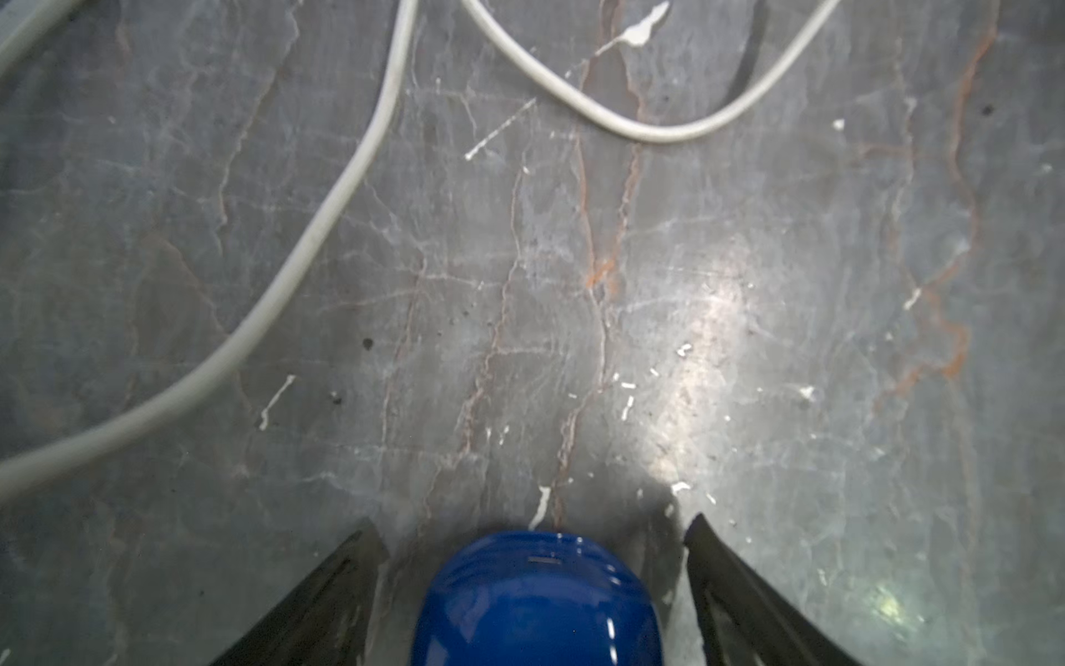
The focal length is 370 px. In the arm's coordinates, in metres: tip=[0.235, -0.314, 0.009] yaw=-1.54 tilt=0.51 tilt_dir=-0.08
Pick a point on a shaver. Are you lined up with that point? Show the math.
Shaver: at (536, 600)
Where the gripper would land: (529, 547)
Offset right in the image ≈ 0.000 m
Offset up in the image ≈ -0.002 m
Image right, in the arm's axes = (cos(yaw), sin(yaw)) = (cos(-1.54), sin(-1.54)) = (0.031, -1.000)
Image up, in the arm's axes = (-sin(yaw), cos(yaw)) = (1.000, 0.031)
Move = offset right × image right + offset up × image up = 0.000 × (0.031, -1.000) + (-0.002) × (1.000, 0.031) = (-0.002, 0.000) m
Goal = tip + move = (0.235, -0.314) + (-0.002, 0.000) = (0.233, -0.314) m
Distance to move = √((-0.002)² + 0.000²) = 0.002 m
Lined up (within 0.02 m)? 0.002 < 0.02, so yes
